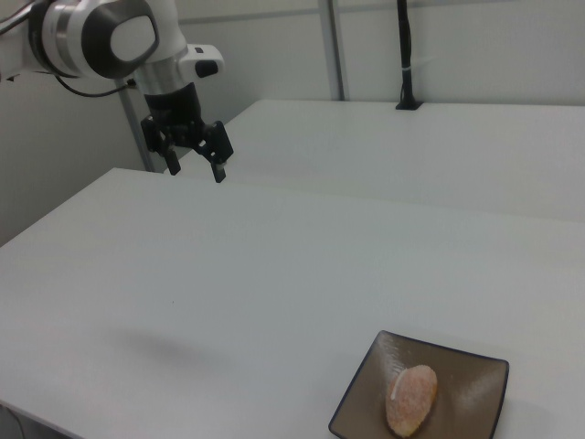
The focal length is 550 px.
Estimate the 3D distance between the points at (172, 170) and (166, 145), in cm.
5.8
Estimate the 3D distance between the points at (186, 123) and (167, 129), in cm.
4.7
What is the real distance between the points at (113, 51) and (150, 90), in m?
0.12
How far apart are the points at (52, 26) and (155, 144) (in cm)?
27.0
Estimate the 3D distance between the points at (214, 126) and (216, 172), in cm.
8.2
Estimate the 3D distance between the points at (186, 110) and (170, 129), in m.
0.06
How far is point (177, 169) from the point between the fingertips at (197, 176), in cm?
4.3
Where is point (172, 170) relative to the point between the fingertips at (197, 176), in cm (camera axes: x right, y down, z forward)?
-4.4, -1.0, 0.6
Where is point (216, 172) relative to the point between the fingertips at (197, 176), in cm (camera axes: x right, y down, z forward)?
3.6, -0.3, -4.1
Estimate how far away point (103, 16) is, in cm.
65.5
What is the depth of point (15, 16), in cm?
70.5
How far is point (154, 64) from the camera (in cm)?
75.7
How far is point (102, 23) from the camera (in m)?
0.65
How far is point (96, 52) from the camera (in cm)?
65.9
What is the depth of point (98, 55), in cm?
66.1
